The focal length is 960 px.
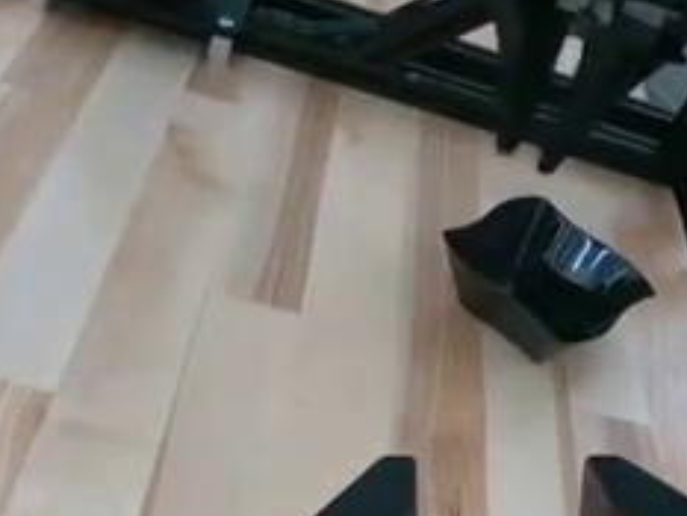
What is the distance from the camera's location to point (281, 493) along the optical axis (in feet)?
1.188

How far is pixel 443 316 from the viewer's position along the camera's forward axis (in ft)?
1.533

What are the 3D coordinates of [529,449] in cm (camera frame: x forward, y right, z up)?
(41.5, 8.3, -8.5)

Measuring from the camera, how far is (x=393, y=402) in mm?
414

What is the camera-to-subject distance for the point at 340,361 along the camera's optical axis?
425 mm

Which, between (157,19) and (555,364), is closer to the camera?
(555,364)

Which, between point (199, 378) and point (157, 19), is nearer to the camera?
point (199, 378)

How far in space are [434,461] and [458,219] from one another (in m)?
0.178

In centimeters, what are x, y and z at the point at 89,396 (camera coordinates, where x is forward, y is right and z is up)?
(37.4, -9.7, -5.4)

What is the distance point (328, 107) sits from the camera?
584 millimetres

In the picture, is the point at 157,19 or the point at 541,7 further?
the point at 157,19

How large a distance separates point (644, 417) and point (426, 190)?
0.180 m

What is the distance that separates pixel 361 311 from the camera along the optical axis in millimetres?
455

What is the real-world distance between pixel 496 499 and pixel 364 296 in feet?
0.404

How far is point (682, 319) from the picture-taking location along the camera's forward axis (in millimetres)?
520

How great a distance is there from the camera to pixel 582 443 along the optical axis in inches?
16.75

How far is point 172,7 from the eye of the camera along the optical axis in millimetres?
581

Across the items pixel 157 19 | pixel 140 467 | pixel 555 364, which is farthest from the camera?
pixel 157 19

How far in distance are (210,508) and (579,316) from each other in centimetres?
19.9

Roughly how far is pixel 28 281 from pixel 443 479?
0.632 ft

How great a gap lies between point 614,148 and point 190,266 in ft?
1.025

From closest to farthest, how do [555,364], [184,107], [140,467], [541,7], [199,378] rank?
[140,467], [199,378], [541,7], [555,364], [184,107]

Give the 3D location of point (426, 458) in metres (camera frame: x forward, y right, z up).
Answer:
(0.395, 0.035, -0.084)
